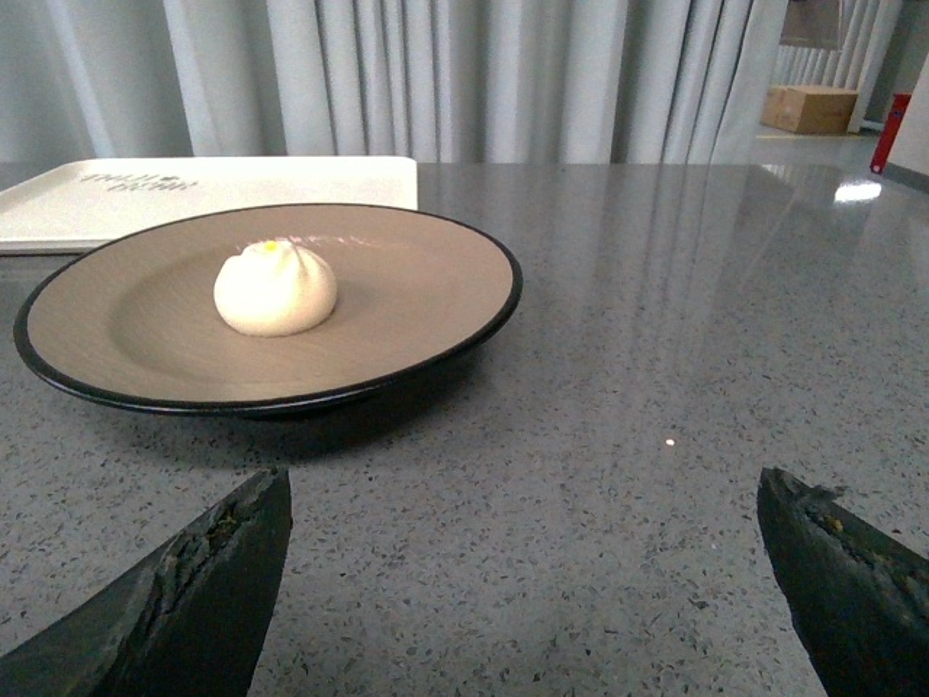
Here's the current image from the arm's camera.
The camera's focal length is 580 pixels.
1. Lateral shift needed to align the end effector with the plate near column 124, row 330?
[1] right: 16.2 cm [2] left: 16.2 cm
[2] left: 16.2 cm
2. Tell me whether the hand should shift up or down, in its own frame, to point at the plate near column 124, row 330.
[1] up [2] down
[2] down
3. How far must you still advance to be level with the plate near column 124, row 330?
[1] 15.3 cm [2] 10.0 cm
[1] 15.3 cm
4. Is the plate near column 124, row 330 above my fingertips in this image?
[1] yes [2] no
[1] yes
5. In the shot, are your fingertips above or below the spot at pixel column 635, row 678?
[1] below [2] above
[2] above
